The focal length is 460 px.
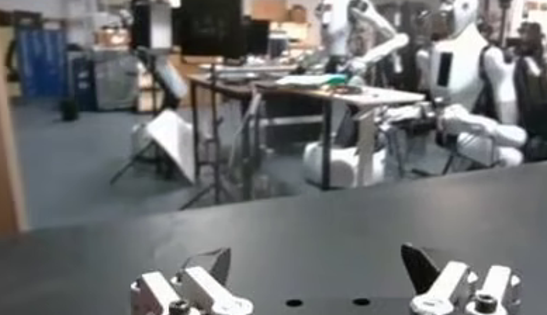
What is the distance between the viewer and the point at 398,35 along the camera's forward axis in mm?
2820

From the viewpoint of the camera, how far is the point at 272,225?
2.019ft

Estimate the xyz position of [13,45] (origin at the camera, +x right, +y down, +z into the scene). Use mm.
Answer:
(-3624, -1562, 6599)

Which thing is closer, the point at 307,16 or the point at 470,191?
the point at 470,191

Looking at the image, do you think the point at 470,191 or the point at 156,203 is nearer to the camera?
the point at 470,191

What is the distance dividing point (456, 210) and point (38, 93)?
281.07 inches

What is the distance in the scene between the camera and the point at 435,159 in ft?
12.07

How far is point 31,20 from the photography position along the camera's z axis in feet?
21.79

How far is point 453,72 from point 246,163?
3.583ft

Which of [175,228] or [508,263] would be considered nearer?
[508,263]

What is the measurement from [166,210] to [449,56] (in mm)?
1771

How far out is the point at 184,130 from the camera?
136.49 inches

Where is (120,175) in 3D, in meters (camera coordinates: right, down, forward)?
(-1.085, 0.123, 3.360)

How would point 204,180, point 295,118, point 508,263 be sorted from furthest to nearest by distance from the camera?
1. point 295,118
2. point 204,180
3. point 508,263

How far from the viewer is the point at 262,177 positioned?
3.16 m

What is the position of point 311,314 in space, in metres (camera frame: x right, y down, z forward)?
(0.014, 0.057, 0.169)

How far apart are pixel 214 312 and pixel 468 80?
206.4 cm

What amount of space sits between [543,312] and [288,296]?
0.24 meters

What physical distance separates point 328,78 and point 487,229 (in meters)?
1.51

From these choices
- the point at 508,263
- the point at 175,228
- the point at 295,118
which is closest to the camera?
the point at 508,263

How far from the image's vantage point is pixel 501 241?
56.9 cm

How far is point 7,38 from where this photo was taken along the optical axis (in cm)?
657.4

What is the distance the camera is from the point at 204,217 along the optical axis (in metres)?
0.64
